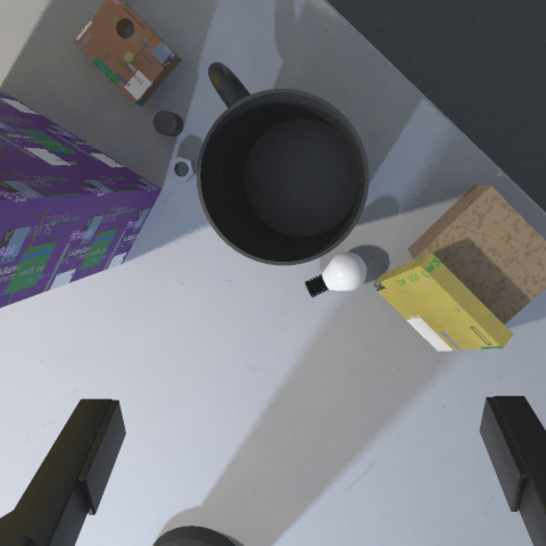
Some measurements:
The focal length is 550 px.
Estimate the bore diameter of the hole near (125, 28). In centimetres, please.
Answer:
1.3 cm
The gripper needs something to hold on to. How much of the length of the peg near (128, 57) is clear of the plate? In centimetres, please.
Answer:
0.7 cm
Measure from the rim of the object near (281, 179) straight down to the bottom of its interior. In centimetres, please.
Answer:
9.4 cm
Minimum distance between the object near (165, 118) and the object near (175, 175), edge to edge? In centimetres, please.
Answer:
1.5 cm
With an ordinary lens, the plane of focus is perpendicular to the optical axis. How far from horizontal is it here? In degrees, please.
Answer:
14°
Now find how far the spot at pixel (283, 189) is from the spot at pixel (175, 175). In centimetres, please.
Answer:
8.0 cm
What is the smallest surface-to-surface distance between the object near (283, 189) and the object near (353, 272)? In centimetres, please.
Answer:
1.6 cm
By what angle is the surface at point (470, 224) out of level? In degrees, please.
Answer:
0°
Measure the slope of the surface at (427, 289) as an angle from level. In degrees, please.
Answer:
63°
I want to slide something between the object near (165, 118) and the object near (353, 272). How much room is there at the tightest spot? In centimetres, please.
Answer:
14.0 cm
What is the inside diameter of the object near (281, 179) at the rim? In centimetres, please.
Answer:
9.0 cm
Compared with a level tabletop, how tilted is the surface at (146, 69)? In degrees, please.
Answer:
0°
